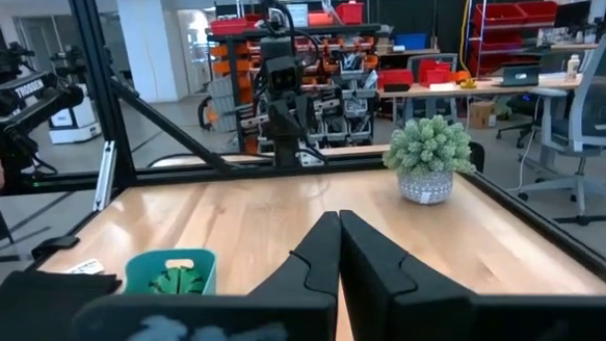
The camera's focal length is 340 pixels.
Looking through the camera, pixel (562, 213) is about 82.9 inches away.
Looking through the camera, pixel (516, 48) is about 146.5 inches away.
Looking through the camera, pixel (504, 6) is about 144.5 inches away.
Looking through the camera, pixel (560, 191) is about 94.1 inches away.
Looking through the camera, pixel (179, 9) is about 188.8 inches away.
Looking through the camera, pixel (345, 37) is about 85.8 inches away.
